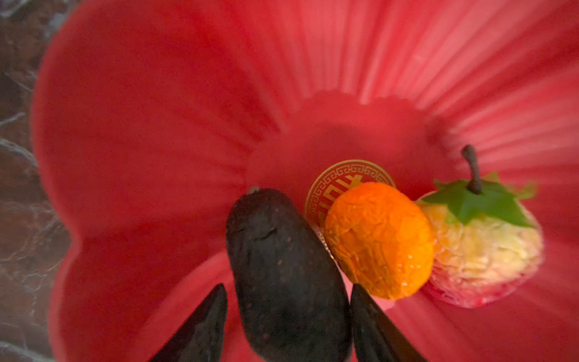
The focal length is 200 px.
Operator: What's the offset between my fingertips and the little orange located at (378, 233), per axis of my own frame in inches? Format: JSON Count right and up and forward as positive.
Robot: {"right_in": 1.5, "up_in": 1.3, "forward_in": 0.1}
